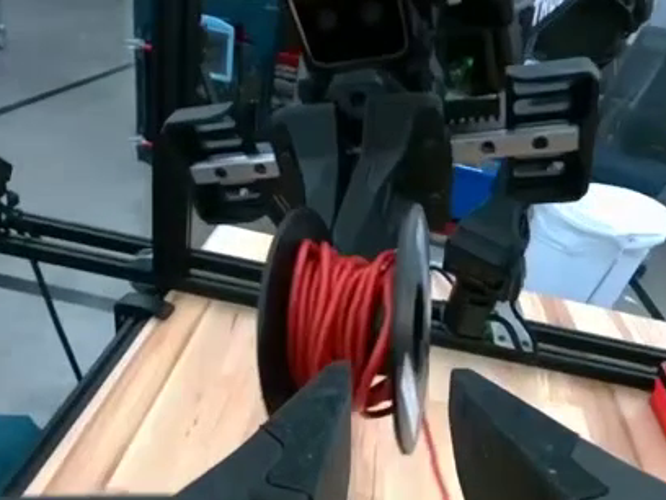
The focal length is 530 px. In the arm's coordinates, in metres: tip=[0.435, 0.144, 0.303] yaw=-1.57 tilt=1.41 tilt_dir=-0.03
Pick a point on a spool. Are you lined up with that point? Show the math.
Spool: pixel (302, 227)
Going straight down, the gripper lands: below the image
Offset right in the image ≈ -0.027 m
Offset up in the image ≈ 0.054 m
Image right, in the arm's axes = (cos(yaw), sin(yaw)) = (cos(-1.57), sin(-1.57)) = (0.001, -1.000)
Image up, in the arm's axes = (-sin(yaw), cos(yaw)) = (1.000, 0.001)
Move = offset right × image right + offset up × image up = -0.027 × (0.001, -1.000) + 0.054 × (1.000, 0.001) = (0.054, 0.027) m
Target = tip + move = (0.435, 0.144) + (0.054, 0.027) = (0.489, 0.171) m
Distance to move = √(0.054² + 0.027²) = 0.060 m
Lined up (within 0.02 m)? 0.060 ≥ 0.02, so no
